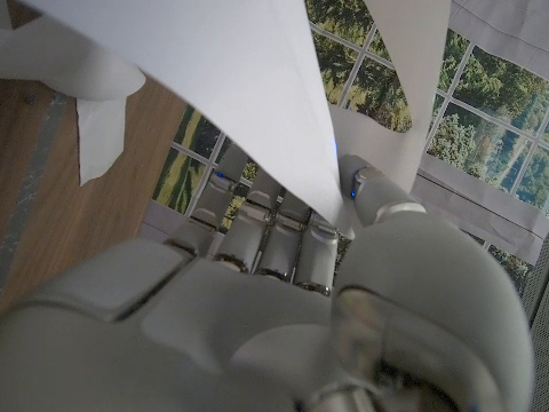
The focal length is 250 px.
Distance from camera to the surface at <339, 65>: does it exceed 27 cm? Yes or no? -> Yes.
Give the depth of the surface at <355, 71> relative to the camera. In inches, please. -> 20.7
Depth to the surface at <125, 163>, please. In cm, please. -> 45.7
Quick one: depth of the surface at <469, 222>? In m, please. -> 0.486
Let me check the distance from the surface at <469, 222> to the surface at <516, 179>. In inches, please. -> 4.9
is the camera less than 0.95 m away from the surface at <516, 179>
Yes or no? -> Yes.
